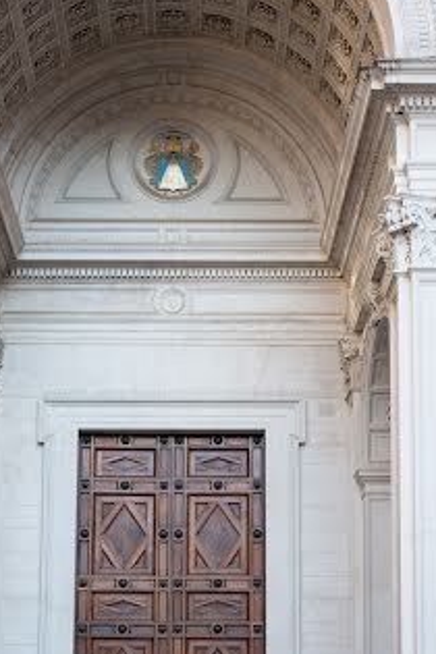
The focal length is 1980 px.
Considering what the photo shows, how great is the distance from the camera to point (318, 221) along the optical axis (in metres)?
27.4

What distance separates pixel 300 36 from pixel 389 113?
4523 millimetres

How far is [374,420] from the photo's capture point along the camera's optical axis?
25.6 m

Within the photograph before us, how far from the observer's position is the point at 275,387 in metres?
26.6

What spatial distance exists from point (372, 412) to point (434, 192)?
492 cm

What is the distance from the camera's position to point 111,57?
27.4 m

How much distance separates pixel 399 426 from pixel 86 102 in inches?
338

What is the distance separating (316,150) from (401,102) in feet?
19.3

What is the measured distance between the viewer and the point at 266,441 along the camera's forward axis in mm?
26463

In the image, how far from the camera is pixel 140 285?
27035 mm

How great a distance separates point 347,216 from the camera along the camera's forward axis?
1000 inches

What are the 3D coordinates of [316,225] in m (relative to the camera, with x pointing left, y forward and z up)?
(-1.36, 27.35, 1.40)

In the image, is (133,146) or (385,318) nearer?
(385,318)

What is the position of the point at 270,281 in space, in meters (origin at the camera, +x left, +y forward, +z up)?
(-0.72, 27.00, 0.62)

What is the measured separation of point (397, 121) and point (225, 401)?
20.0 feet

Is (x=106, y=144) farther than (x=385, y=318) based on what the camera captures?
Yes

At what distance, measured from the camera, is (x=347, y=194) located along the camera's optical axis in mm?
24768

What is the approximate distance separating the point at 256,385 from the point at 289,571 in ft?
8.40

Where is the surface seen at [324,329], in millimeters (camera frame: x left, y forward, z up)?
(-1445, 26817, -29)

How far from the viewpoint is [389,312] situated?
74.1 ft
